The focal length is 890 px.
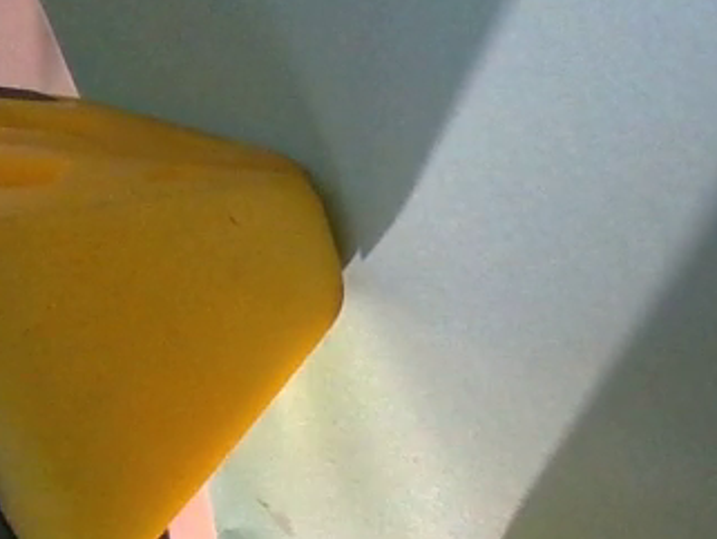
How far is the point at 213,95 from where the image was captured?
4.01 inches

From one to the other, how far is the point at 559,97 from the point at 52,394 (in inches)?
1.78

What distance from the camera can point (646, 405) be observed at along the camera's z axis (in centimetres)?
7.0

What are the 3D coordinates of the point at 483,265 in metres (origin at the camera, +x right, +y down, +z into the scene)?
(0.011, 0.000, 0.079)

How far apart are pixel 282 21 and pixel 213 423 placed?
41 mm

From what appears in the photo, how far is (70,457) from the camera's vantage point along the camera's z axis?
0.069 m

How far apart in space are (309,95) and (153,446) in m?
0.038

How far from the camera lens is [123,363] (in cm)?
7.2

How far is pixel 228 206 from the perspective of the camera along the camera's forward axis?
0.079 metres

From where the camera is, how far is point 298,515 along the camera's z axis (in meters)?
0.109

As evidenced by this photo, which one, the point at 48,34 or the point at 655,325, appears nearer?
the point at 655,325

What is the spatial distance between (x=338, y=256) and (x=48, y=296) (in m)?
0.033

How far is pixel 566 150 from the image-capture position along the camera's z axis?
0.070m

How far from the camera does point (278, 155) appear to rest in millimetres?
95

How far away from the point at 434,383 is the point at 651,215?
3.0 cm

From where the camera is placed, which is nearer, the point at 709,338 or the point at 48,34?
the point at 709,338

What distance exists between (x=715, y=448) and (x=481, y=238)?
2.7cm

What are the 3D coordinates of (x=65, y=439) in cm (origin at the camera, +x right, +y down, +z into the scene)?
(-2.2, 1.3, 6.9)

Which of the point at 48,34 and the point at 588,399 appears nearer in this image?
the point at 588,399

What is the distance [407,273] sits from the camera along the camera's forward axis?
0.086 metres

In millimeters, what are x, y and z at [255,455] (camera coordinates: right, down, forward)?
(-13, 24, 112)
